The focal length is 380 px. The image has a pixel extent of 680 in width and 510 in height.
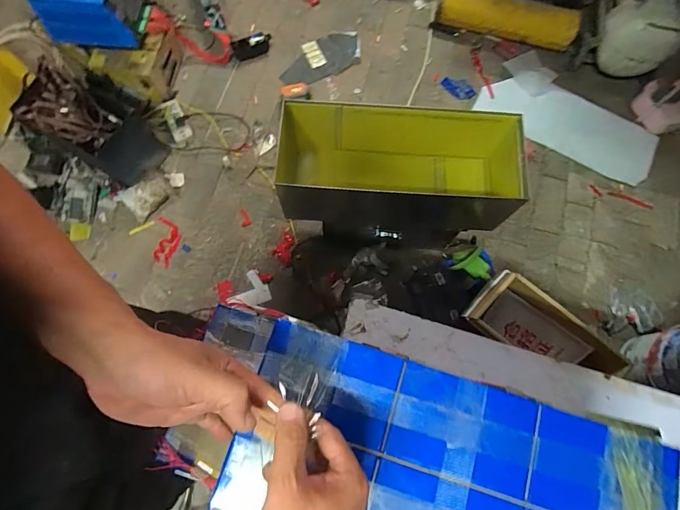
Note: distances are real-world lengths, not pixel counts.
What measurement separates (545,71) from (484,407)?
1.713 m

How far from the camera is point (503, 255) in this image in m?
1.480

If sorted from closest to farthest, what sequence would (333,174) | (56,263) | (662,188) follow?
(56,263) → (333,174) → (662,188)

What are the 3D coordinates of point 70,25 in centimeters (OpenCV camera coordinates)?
(-97.4, -83.0, 138.3)

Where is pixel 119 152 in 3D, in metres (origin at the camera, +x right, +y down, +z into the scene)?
(-0.895, -0.414, 1.551)

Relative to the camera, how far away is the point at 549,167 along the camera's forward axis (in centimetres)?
154.2

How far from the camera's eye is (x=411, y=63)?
5.519 ft

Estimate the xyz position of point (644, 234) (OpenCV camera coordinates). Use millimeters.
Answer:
(1180, -78, 1485)

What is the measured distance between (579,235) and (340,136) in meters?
1.006

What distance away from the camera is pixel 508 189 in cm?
124.9

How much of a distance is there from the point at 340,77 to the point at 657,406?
154.4 cm

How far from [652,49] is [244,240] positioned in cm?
165.5

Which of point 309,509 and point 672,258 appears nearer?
point 309,509

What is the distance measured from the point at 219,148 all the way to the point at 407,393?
4.628ft

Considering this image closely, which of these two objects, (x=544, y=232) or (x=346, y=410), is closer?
(x=346, y=410)

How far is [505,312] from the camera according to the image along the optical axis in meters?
1.192

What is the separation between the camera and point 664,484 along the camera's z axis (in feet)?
1.260

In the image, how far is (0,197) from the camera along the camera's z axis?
0.957 feet

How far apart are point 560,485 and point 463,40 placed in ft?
5.932

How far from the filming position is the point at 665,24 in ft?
4.364

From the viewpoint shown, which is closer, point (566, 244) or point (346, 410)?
point (346, 410)

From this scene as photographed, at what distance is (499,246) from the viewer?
1.483 metres

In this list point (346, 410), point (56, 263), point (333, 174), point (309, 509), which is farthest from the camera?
point (333, 174)
